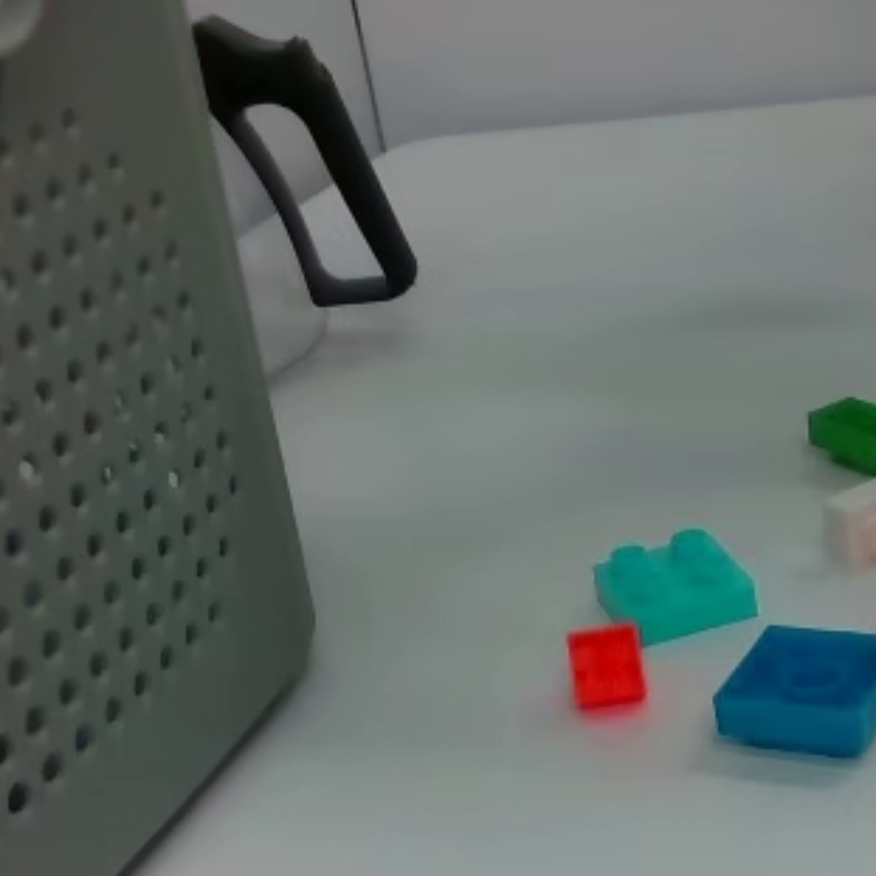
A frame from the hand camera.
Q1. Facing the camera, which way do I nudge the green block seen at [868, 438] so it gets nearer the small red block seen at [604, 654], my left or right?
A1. right

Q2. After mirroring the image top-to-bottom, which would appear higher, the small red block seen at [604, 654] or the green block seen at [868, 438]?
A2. the small red block

